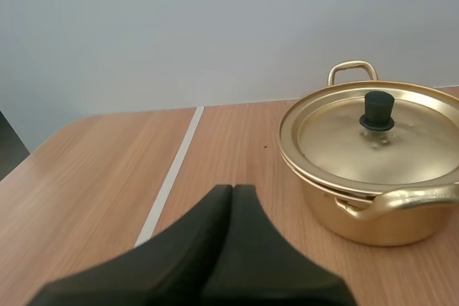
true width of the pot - 0.164 m
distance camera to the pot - 0.215 m
